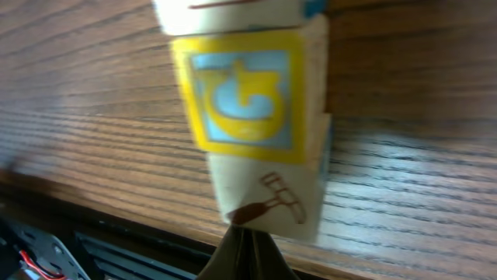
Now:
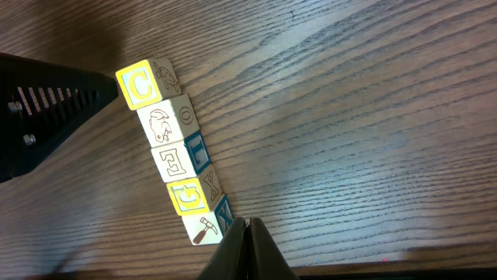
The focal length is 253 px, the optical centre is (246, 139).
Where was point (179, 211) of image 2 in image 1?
[204, 140]
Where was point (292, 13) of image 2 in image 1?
out of view
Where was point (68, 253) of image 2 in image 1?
[18, 151]
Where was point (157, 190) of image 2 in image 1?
[155, 74]
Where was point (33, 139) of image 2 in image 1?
out of view
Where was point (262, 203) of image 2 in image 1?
[425, 162]
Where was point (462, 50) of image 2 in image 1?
out of view
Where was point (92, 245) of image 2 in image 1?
[47, 148]
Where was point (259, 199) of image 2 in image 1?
[425, 151]
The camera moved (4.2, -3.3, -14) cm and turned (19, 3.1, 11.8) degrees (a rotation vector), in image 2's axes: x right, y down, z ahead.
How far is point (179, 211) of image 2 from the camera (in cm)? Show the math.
Match in image 1: (204, 140)
Lens distortion: small
Without the rotation = (204, 140) rotated by (-19, -3.1, -11.8) degrees = (197, 238)
Shift in y = 238 - 211 = 27 px
Pixels from centre = 238 - 139 = 99 px
Depth = (focal length * move down - pixels from centre * move ahead) / shift = (253 * (-3.3) - 99 * (-14)) / 27 = (-834.9 - (-1386)) / 27 = 551.1 / 27 = 20.4 cm
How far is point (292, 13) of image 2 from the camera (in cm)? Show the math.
Match in image 1: out of view, so can't triangulate
Estimated depth ~ 16.9 cm
